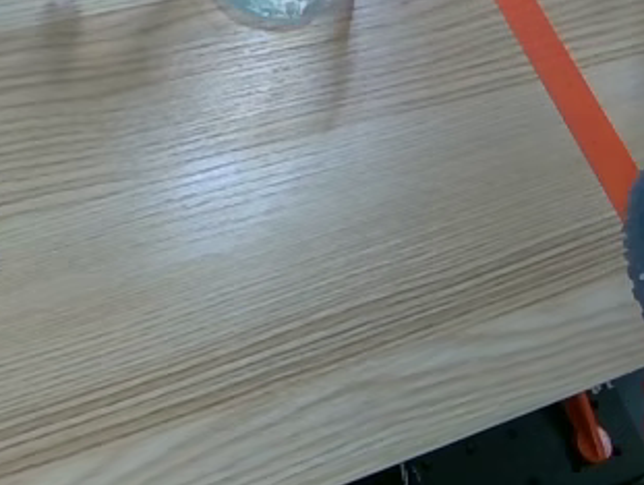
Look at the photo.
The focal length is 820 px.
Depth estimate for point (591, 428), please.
Approximately 20 in
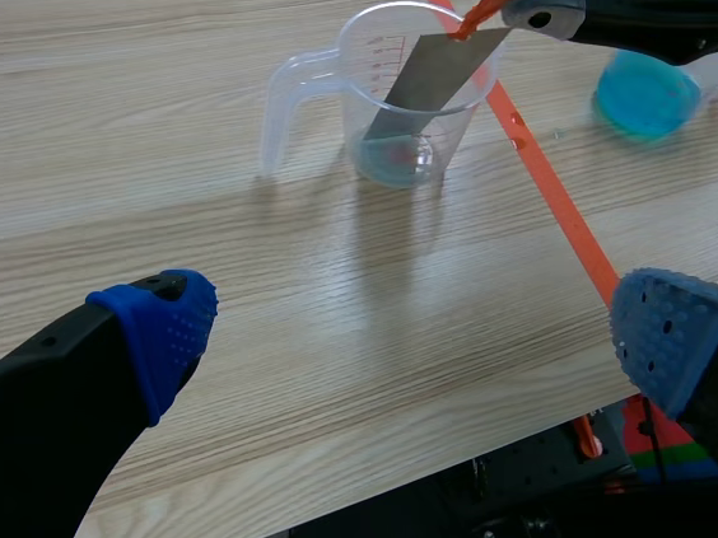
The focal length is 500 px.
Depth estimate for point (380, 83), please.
Approximately 14 in
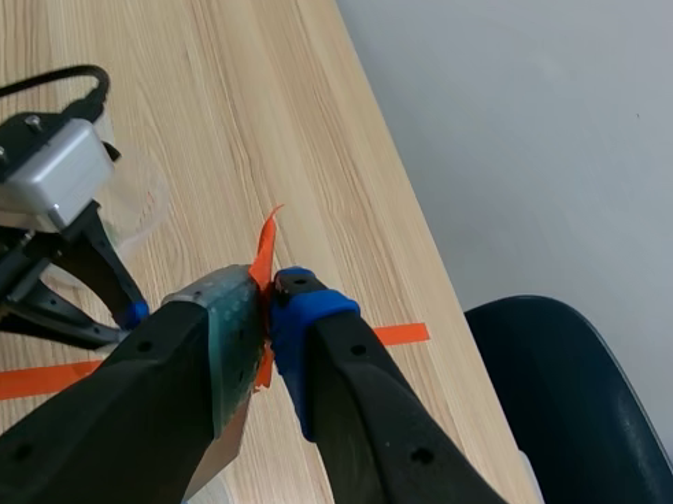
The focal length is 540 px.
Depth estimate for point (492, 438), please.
Approximately 21 in
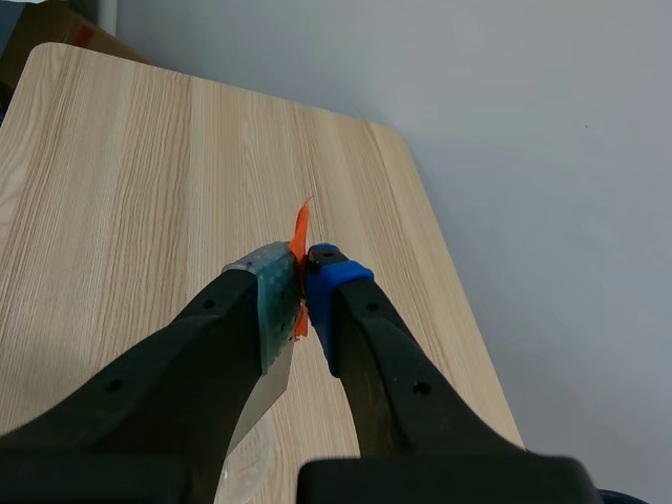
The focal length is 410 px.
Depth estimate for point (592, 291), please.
Approximately 33 in
